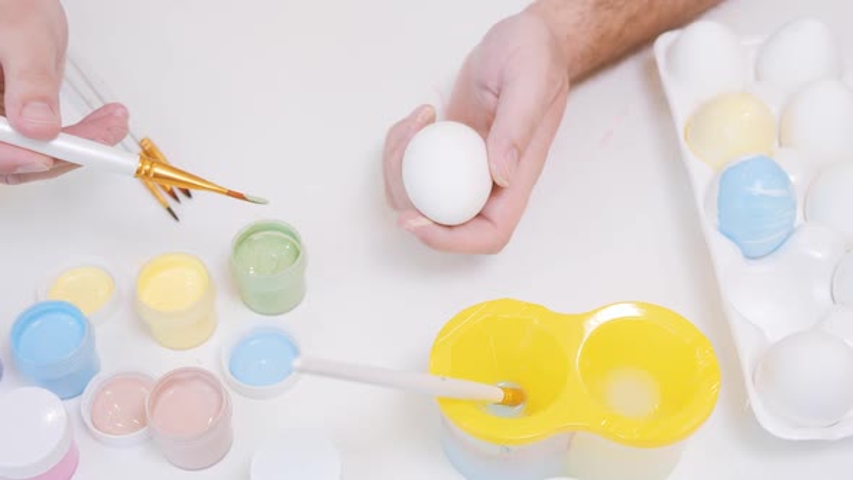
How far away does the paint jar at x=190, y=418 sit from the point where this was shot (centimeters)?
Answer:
The depth of the paint jar at x=190, y=418 is 71.9 cm.
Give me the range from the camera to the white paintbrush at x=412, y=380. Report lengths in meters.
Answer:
Looking through the camera, the white paintbrush at x=412, y=380 is about 0.648 m away.
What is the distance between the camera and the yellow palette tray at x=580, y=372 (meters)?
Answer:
The yellow palette tray at x=580, y=372 appears at a camera distance of 0.709 m.
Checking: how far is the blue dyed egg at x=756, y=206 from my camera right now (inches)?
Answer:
The distance between the lens and the blue dyed egg at x=756, y=206 is 30.3 in.
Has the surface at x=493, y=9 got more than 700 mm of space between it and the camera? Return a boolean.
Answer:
true
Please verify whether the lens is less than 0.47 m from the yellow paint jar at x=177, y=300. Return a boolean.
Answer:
false
